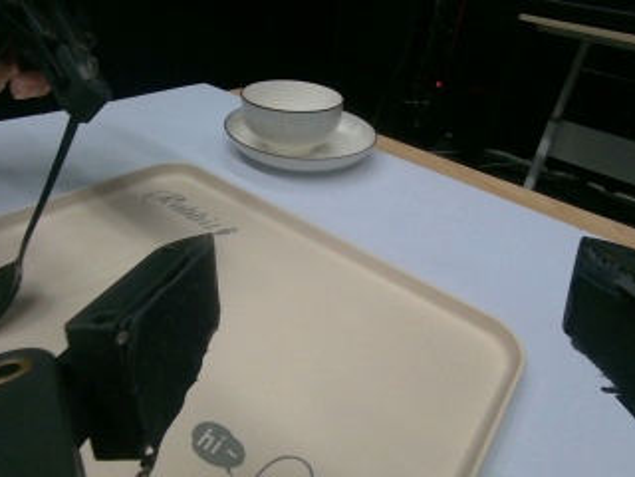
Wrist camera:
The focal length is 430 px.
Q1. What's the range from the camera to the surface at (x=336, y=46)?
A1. It's 157.5 centimeters away.

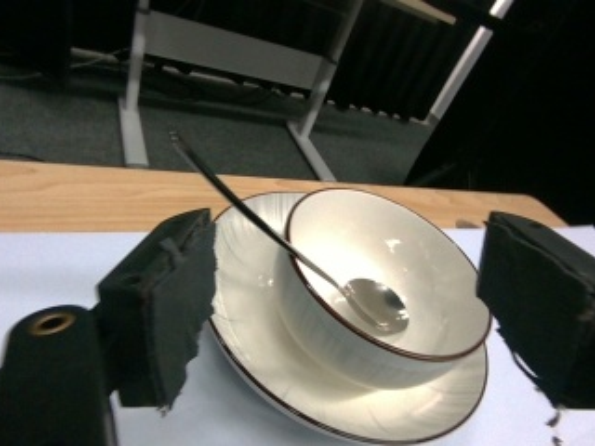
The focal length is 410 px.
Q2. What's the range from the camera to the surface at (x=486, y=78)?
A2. It's 139.4 centimeters away.

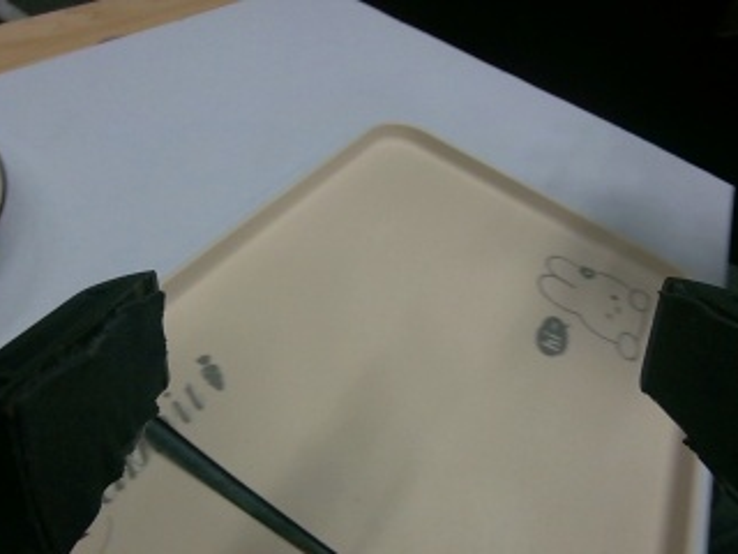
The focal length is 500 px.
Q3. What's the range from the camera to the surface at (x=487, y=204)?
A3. It's 36.7 centimeters away.

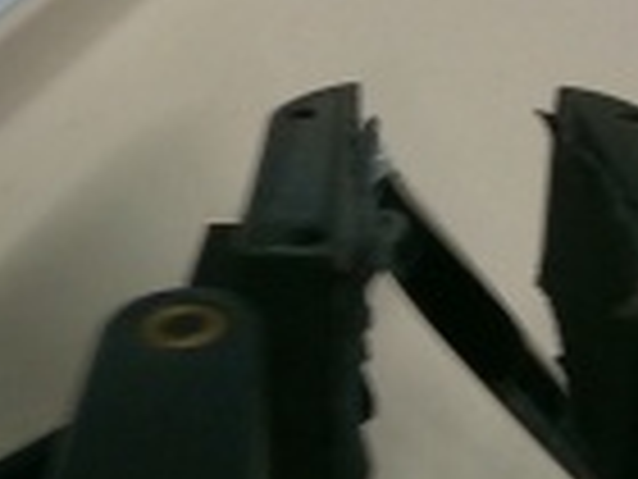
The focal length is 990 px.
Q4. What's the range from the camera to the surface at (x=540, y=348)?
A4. It's 14.0 centimeters away.

